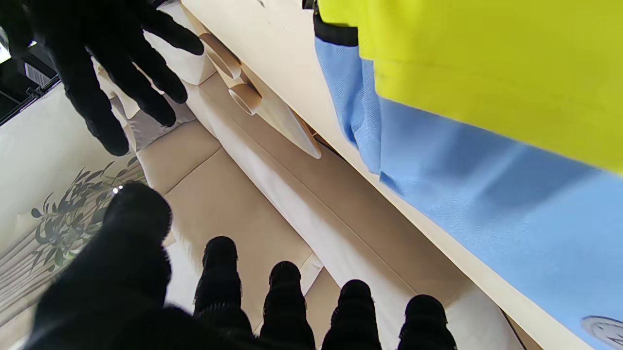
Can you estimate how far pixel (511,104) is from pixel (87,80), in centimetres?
approx. 24.9 cm
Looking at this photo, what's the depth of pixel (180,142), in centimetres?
approx. 72.0 cm
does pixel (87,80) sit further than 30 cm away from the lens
no
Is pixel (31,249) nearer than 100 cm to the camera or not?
yes
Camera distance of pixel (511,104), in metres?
approx. 0.097 m
